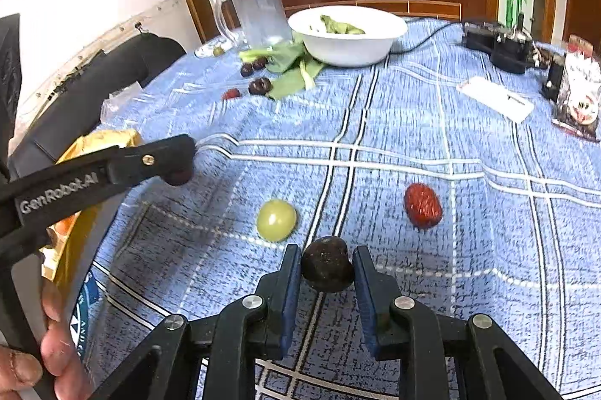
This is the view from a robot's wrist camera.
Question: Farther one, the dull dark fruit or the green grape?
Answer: The green grape

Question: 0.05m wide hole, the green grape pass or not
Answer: Yes

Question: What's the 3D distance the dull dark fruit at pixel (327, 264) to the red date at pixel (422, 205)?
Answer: 0.067m

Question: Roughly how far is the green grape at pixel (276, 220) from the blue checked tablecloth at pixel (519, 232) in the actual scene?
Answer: 0.153m

